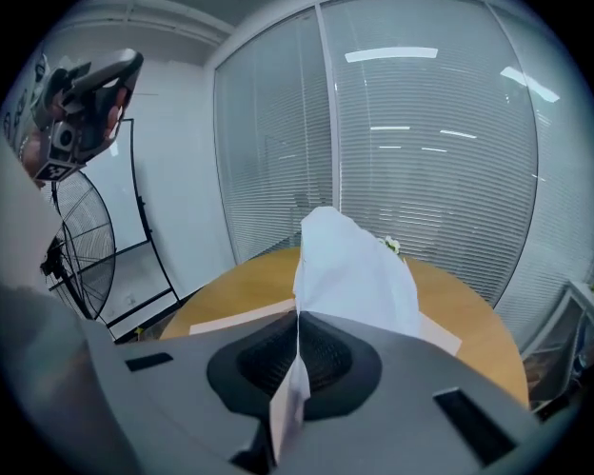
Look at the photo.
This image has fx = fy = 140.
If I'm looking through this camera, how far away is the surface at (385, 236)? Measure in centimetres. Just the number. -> 67.4
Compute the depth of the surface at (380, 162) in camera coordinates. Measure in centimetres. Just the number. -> 58.4
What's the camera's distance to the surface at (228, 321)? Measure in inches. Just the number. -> 10.2
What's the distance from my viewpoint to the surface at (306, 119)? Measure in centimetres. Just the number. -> 68.6
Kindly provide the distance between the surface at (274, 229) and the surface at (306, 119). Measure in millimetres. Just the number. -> 757
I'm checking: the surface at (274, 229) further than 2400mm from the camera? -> no
